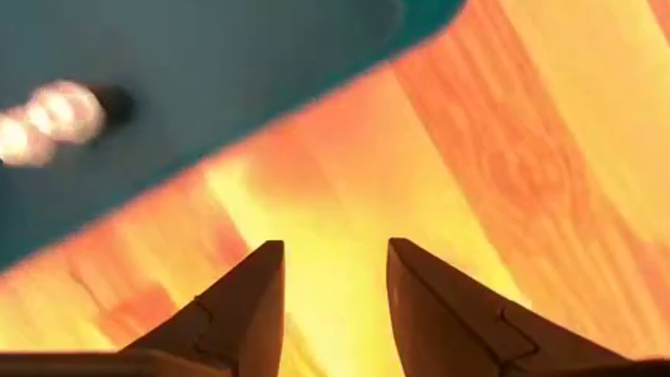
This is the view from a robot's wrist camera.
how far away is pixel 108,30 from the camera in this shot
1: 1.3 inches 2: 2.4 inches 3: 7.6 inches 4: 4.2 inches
3

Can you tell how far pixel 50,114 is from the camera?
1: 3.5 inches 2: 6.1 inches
2

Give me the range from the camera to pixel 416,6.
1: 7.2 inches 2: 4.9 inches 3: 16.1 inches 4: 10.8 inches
1

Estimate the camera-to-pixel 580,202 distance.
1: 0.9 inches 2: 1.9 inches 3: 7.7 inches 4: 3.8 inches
3

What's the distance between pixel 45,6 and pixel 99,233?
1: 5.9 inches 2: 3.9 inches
2

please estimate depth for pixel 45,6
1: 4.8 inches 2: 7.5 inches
2

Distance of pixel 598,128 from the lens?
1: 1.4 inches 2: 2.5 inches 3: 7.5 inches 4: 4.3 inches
3

